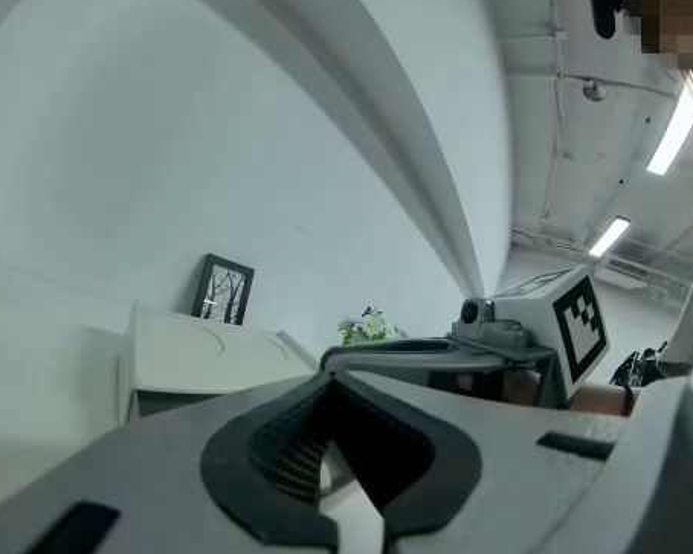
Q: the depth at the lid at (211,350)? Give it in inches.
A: 9.6 inches
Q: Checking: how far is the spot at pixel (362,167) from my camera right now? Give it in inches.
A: 26.6 inches
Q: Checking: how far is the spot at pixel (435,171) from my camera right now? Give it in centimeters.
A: 82.9 centimeters
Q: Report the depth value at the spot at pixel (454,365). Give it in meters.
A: 0.114 meters
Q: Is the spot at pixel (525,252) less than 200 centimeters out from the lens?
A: no
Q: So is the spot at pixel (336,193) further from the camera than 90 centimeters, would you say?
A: no
